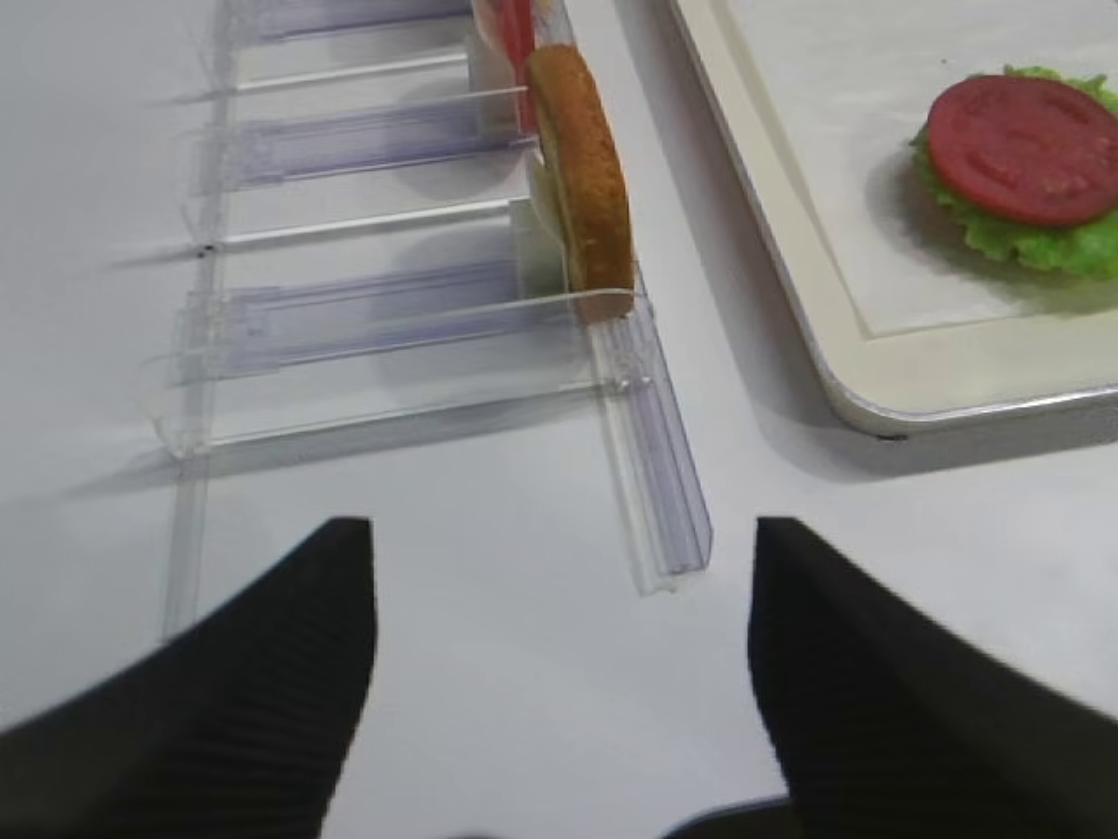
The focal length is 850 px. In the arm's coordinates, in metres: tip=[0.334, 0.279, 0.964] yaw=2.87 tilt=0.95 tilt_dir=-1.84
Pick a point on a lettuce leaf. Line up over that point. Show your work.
Lettuce leaf: pixel (1085, 252)
Where the gripper would land: (565, 771)
Offset right in the picture ~ 0.203 m
Offset up in the picture ~ 0.179 m
Picture right, in the arm's axes = (cos(yaw), sin(yaw)) = (cos(2.87), sin(2.87)) = (-0.963, 0.268)
Picture up, in the arm's axes = (-sin(yaw), cos(yaw)) = (-0.268, -0.963)
Move = offset right * picture right + offset up * picture up = 0.203 * (-0.963, 0.268) + 0.179 * (-0.268, -0.963) = (-0.243, -0.118) m
Target = tip + move = (0.334, 0.279) + (-0.243, -0.118) = (0.091, 0.161) m
Length of the move = sqrt((-0.243)**2 + (-0.118)**2) = 0.270 m
Lined up before moving (within 0.02 m)? 0.270 >= 0.02, so no
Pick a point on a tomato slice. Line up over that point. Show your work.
Tomato slice: pixel (1026, 147)
Where the gripper would land: (565, 771)
Offset right in the picture ~ 0.191 m
Offset up in the picture ~ 0.229 m
Picture right, in the arm's axes = (cos(yaw), sin(yaw)) = (cos(2.87), sin(2.87)) = (-0.963, 0.268)
Picture up, in the arm's axes = (-sin(yaw), cos(yaw)) = (-0.268, -0.963)
Move = offset right * picture right + offset up * picture up = 0.191 * (-0.963, 0.268) + 0.229 * (-0.268, -0.963) = (-0.245, -0.169) m
Target = tip + move = (0.334, 0.279) + (-0.245, -0.169) = (0.089, 0.110) m
Length of the move = sqrt((-0.245)**2 + (-0.169)**2) = 0.298 m
Lined up before moving (within 0.02 m)? 0.298 >= 0.02, so no
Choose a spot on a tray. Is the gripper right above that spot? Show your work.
Tray: pixel (921, 380)
Where the gripper would land: (565, 771)
Offset right in the picture ~ 0.137 m
Offset up in the picture ~ 0.135 m
Picture right, in the arm's axes = (cos(yaw), sin(yaw)) = (cos(2.87), sin(2.87)) = (-0.963, 0.268)
Picture up, in the arm's axes = (-sin(yaw), cos(yaw)) = (-0.268, -0.963)
Move = offset right * picture right + offset up * picture up = 0.137 * (-0.963, 0.268) + 0.135 * (-0.268, -0.963) = (-0.168, -0.093) m
Target = tip + move = (0.334, 0.279) + (-0.168, -0.093) = (0.166, 0.186) m
Length of the move = sqrt((-0.168)**2 + (-0.093)**2) = 0.192 m
Lined up (within 0.02 m)? 0.192 >= 0.02, so no
